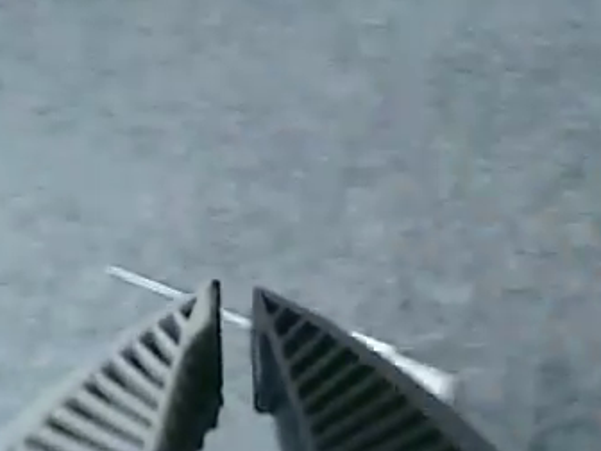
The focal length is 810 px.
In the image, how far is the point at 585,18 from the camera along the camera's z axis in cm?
36.5

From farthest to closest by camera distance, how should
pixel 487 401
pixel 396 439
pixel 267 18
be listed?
pixel 267 18 → pixel 487 401 → pixel 396 439

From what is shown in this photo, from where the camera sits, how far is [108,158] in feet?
1.17

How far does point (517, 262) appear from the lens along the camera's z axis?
0.30 meters

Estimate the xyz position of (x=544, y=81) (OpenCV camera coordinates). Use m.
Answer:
(0.106, -0.062, 0.346)

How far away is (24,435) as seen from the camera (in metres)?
0.09

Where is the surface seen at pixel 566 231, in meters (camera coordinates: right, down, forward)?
(0.100, 0.002, 0.304)

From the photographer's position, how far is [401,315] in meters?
0.29

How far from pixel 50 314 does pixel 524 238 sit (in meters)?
0.18

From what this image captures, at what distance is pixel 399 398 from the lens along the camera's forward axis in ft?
0.34

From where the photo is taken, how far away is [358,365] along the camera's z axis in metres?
0.11

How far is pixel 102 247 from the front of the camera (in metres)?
0.33

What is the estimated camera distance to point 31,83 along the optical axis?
1.277 ft

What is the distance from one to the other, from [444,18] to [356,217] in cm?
12.0

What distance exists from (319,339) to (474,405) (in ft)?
0.56

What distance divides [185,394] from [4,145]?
11.66 inches

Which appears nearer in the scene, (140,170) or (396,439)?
(396,439)

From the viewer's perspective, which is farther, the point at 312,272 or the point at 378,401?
the point at 312,272

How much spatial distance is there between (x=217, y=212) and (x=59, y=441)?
241 millimetres

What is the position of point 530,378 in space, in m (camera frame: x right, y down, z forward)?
(0.078, 0.051, 0.276)

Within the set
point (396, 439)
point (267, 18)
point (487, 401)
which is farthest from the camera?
point (267, 18)

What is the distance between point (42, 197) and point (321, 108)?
12.7 cm
